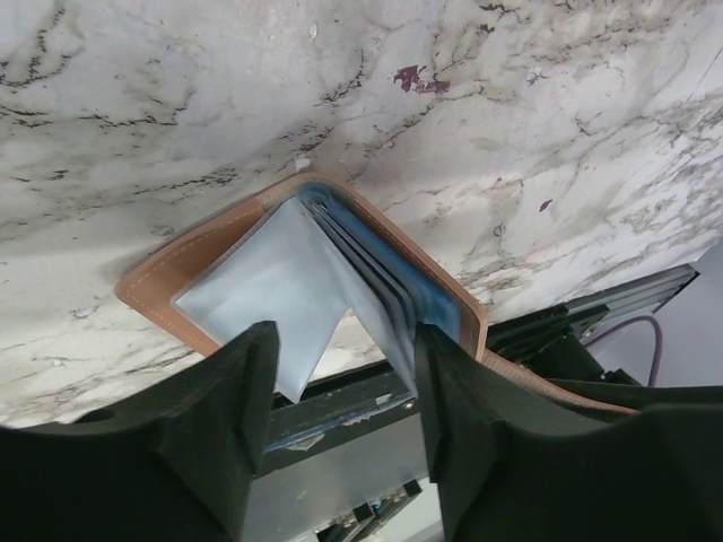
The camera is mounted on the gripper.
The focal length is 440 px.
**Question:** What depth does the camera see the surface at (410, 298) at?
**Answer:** 14.1 cm

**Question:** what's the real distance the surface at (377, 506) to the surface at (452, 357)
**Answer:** 89.2 cm

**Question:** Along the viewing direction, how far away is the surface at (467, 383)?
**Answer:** 9.1 cm

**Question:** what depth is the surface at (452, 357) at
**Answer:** 10.8 cm

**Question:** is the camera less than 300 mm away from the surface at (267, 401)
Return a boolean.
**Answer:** true

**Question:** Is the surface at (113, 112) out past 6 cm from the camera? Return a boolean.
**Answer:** true

